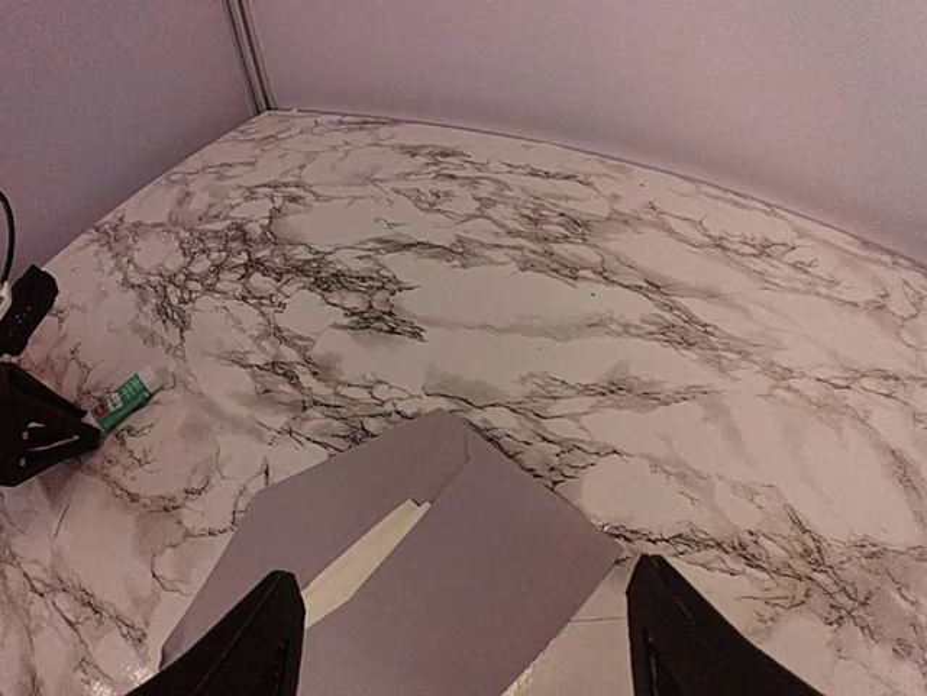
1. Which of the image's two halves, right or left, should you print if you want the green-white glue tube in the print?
left
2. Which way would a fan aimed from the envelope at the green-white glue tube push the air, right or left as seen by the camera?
left
